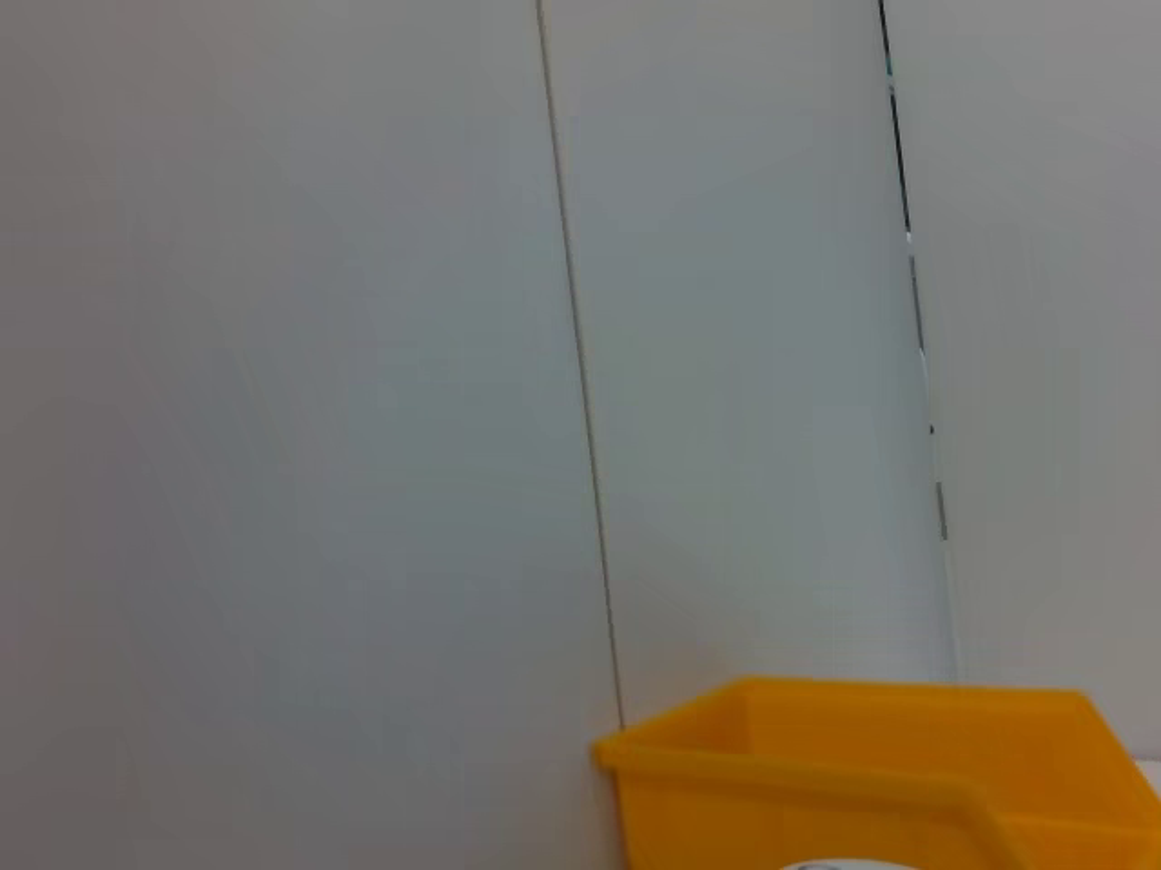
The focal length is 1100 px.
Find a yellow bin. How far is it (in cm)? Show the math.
Position in the image: (768, 774)
Edges: (615, 773), (1138, 773)
Span in the image = 1138 - 615 = 523 px
Physical span: about 22.9 cm
Distance from the camera = focal length * physical span / span in the image = 1100 * 22.9 / 523 = 48.2 cm
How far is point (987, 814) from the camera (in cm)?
40.0
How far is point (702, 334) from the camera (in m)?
0.627
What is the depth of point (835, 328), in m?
0.748
